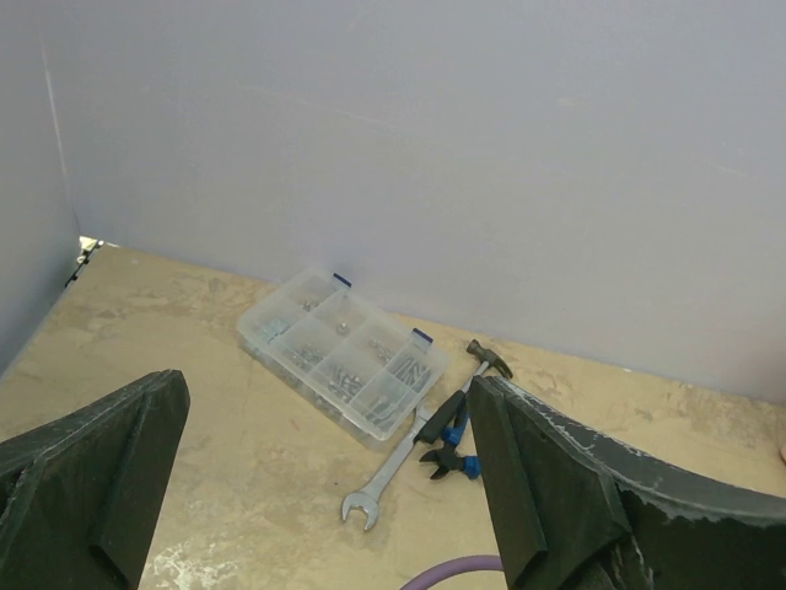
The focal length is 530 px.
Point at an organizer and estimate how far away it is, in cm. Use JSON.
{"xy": [359, 363], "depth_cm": 56.1}
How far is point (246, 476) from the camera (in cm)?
49.0
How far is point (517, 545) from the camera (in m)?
0.110
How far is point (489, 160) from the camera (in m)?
0.528
